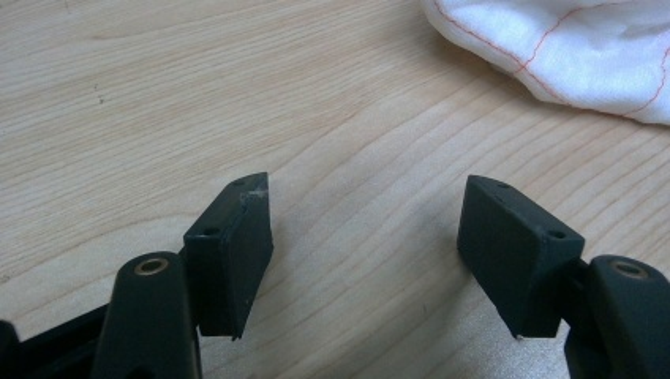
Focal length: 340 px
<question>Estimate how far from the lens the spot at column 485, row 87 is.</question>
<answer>13.9 centimeters.</answer>
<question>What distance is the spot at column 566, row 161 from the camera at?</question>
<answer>12.2 centimeters.</answer>
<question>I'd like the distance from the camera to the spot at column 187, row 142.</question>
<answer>12.5 centimeters.</answer>
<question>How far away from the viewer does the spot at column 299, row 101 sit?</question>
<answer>13.5 centimeters.</answer>
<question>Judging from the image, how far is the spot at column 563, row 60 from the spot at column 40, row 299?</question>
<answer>18.7 centimeters.</answer>
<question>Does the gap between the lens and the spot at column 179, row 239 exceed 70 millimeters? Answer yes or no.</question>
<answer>Yes.</answer>
